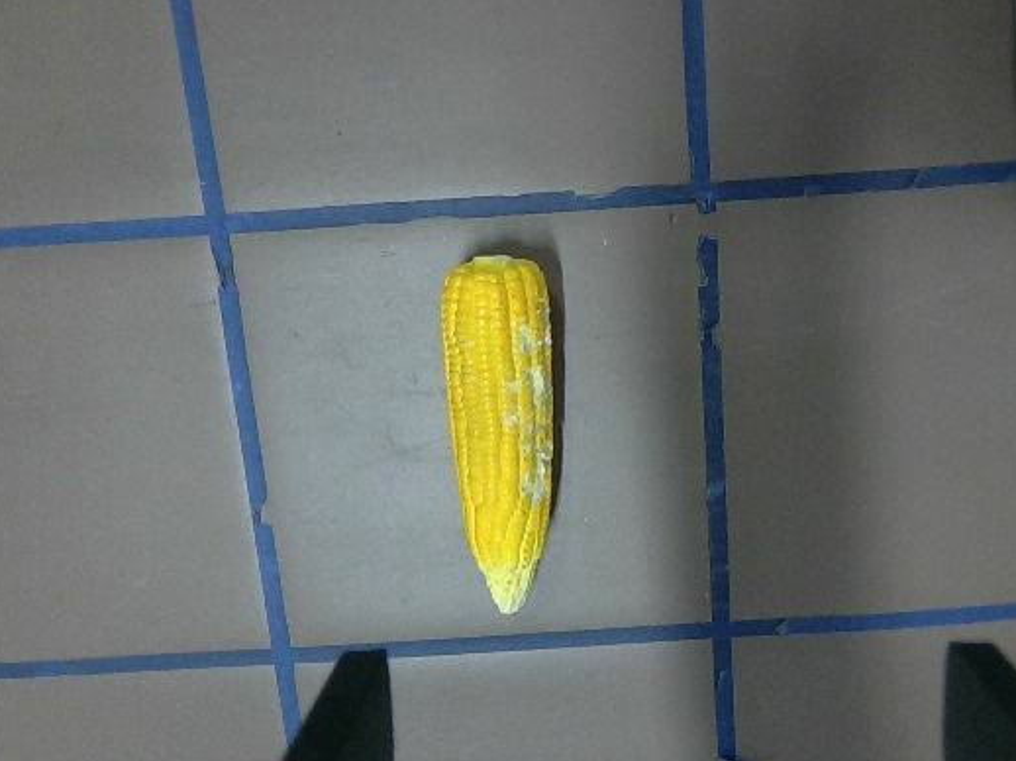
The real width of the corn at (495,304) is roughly five centimetres.
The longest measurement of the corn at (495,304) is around eighteen centimetres.
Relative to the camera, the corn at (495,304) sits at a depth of forty-one centimetres.
